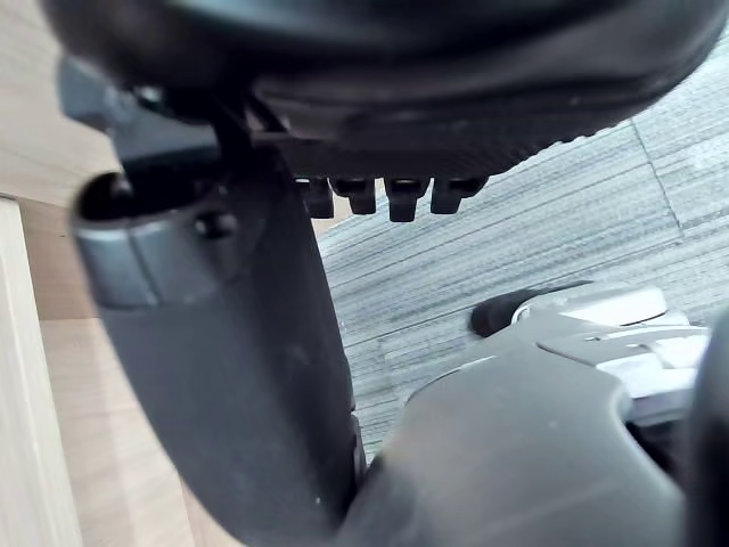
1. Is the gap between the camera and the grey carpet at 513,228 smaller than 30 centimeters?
No.
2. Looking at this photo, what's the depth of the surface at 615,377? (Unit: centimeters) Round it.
9 centimeters.
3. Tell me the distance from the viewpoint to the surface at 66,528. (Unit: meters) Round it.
0.25 meters.
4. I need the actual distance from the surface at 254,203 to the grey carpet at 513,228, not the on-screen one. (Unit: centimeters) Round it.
58 centimeters.
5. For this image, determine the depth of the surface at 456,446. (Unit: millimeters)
77 millimeters.
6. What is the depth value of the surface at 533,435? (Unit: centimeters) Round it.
7 centimeters.
